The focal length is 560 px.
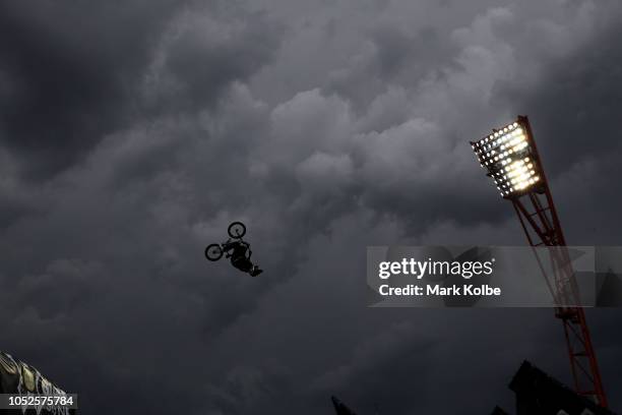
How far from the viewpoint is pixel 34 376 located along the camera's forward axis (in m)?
23.8

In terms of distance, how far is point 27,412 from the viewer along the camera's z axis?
2261cm

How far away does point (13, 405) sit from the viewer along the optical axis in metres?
21.5

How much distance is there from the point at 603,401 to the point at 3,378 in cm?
2709

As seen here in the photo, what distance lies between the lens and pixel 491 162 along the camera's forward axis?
32812 mm

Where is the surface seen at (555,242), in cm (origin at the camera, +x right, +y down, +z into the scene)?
(1366, 196, 3152)

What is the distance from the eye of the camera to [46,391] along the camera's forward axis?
2514 cm

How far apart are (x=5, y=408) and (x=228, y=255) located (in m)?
10.4

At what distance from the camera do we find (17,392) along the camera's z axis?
21844 mm

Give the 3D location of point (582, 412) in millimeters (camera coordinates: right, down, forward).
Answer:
(5742, 4325, 11906)

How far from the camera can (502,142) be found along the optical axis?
3250cm

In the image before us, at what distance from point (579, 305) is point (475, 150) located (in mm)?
10254

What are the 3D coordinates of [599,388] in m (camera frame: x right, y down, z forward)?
(14.41, 9.02, 28.20)

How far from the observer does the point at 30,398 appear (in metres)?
23.0

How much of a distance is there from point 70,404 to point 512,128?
27976 millimetres

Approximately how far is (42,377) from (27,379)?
2066mm

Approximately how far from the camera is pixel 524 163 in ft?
106

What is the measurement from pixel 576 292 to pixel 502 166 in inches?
315
